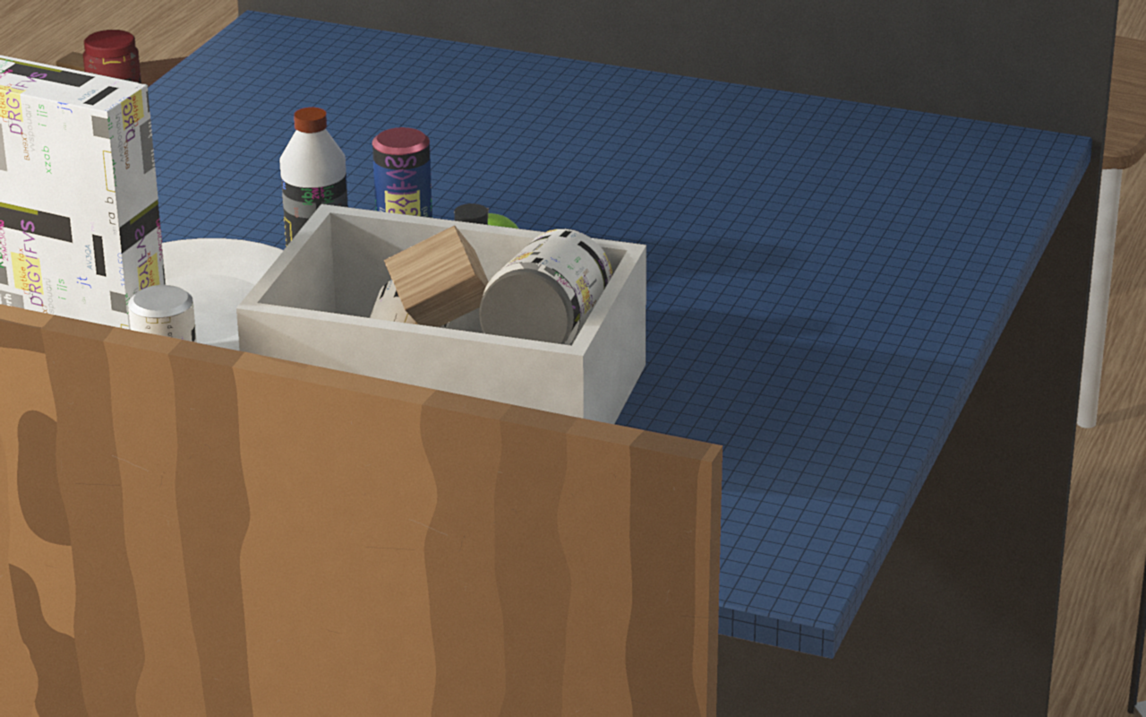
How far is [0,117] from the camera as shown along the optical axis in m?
2.225

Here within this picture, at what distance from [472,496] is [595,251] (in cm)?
66.5

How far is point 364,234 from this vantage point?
2.397 m

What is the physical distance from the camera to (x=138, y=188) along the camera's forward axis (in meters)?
2.240

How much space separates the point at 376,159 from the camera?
2.493m

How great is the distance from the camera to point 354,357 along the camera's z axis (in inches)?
87.96

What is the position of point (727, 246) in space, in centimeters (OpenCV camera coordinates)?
(14.9, -10.7, 259.4)

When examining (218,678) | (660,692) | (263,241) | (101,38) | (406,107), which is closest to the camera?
(660,692)

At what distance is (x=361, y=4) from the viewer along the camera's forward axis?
3.055 metres

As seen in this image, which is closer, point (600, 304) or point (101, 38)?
point (600, 304)

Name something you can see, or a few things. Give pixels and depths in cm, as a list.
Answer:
- jar (546, 289): 221.0 cm

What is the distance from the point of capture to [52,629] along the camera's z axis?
187.4cm

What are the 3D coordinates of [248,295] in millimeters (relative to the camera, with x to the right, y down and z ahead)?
(-272, -53, 2263)

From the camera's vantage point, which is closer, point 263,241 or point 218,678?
point 218,678

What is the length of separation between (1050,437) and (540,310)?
3.149ft

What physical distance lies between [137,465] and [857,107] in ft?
4.231

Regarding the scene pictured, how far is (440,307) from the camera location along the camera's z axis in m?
2.267

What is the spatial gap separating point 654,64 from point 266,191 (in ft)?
1.614
